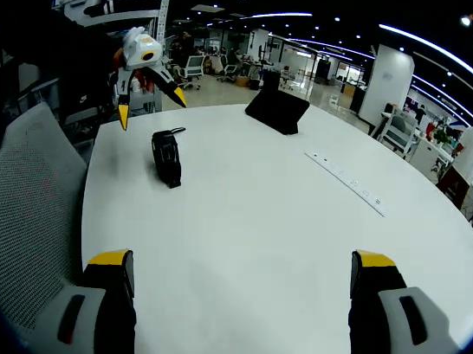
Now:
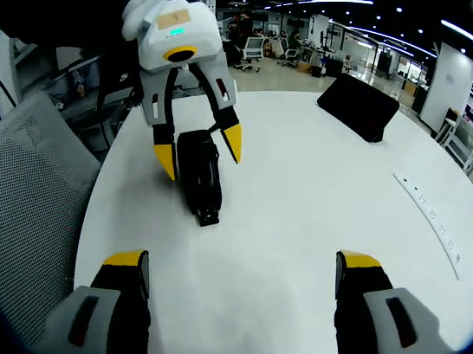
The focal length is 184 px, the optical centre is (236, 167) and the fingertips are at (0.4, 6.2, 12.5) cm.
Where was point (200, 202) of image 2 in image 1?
[167, 173]
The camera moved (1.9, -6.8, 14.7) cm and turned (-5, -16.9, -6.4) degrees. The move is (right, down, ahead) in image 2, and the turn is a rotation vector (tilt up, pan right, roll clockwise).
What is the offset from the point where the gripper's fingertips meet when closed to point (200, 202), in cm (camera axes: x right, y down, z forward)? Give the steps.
In image 1: (167, 173)
Lens distortion: small
Without the rotation = (167, 173) rotated by (5, 16.9, 6.4) degrees = (225, 153)
Shift in y = 153 - 202 = -49 px
Pixels from centre = 153 - 167 = -14 px
Depth = (focal length × move down - pixels from centre × move ahead) / shift = (184 × (-6.8) - (-14) × 14.7) / (-49) = (-1251.2 - (-205.8)) / (-49) = -1045.4 / (-49) = 21.3 cm
Right of the camera ≈ -4.3 cm
Down from the camera ≈ 4.1 cm
From the fingertips = (right, down, depth) - fingertips = (-4.3, 4.1, 21.3) - (0.4, 6.2, 12.5) = (-4.7, -2.1, 8.8) cm
If I closed now, would that point be between the fingertips? no
